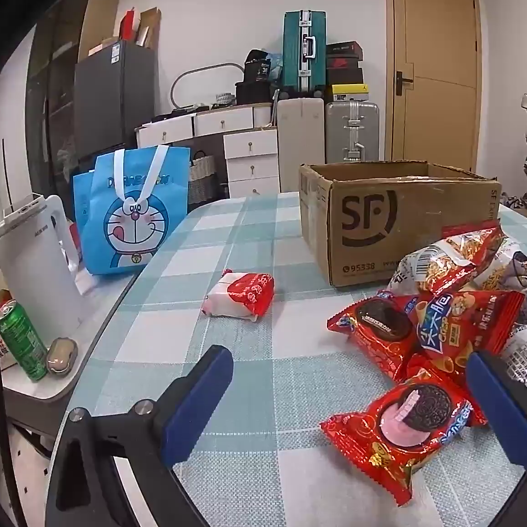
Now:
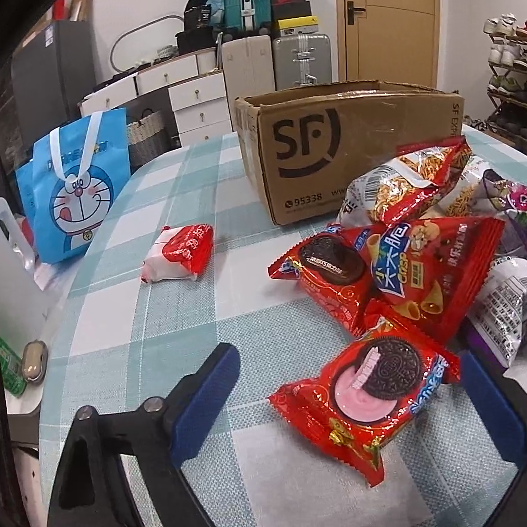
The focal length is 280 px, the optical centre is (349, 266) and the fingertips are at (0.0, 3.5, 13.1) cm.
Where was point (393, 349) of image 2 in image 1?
[430, 393]
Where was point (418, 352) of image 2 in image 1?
[450, 396]
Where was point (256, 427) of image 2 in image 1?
[302, 450]
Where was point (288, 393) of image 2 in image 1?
[337, 422]
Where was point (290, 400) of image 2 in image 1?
[339, 428]
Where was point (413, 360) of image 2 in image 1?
[445, 402]
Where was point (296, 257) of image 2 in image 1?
[353, 314]
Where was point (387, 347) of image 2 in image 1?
[425, 391]
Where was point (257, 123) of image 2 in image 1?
[328, 195]
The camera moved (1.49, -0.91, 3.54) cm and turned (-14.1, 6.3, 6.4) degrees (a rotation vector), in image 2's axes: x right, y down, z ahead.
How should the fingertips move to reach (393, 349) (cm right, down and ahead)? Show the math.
Same point in image 1: (430, 393)
Lens distortion: too large to triangulate
Depth by eye: about 12.9 cm
Right of the camera: about 2.1 cm
Down from the camera: about 4.0 cm
Offset = (right, down, depth) - fingertips = (2.1, 4.0, 12.9) - (0.0, 3.5, 13.1) = (2.1, 0.5, -0.2) cm
Between the fingers? maybe
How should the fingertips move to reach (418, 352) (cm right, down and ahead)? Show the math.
Same point in image 1: (450, 396)
Lens distortion: too large to triangulate
Depth by eye: about 12.7 cm
Right of the camera: about 3.3 cm
Down from the camera: about 4.1 cm
Offset = (right, down, depth) - fingertips = (3.3, 4.1, 12.7) - (0.0, 3.5, 13.1) = (3.3, 0.6, -0.4) cm
Between the fingers? maybe
